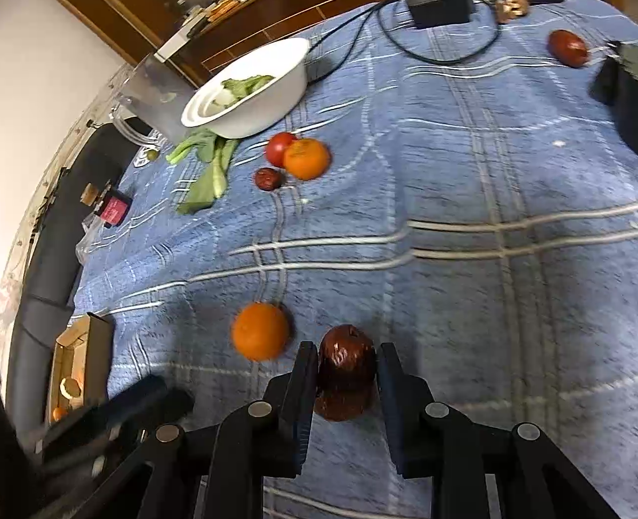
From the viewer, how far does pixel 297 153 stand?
209 mm

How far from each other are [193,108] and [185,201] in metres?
0.11

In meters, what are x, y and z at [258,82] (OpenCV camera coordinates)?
(-0.068, -0.190, 0.285)

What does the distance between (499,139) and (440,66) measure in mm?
102

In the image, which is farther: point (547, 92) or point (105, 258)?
point (105, 258)

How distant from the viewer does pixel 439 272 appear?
0.450 feet

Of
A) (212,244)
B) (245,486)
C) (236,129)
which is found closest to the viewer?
(245,486)

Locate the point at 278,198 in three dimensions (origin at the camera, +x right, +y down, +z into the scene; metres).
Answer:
(-0.030, -0.045, 0.224)

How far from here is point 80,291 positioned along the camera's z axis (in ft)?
1.41

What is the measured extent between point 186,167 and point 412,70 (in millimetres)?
288

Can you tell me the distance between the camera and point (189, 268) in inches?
9.98

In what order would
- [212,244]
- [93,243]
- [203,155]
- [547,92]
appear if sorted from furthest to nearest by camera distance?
[93,243] > [203,155] > [212,244] > [547,92]

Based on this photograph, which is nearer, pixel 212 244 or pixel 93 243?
pixel 212 244

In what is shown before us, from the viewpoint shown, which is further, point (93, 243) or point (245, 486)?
point (93, 243)

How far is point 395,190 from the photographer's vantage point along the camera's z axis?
16.8cm

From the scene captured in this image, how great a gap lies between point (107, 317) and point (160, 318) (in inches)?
5.88

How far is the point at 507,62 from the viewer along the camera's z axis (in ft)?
0.57

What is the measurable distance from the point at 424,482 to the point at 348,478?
38mm

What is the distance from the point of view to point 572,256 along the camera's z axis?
0.11 metres

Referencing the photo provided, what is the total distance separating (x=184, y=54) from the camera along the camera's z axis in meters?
0.91

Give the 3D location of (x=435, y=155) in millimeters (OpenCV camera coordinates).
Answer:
(63, -58, 153)

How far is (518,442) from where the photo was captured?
0.06m

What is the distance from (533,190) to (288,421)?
15.7 centimetres
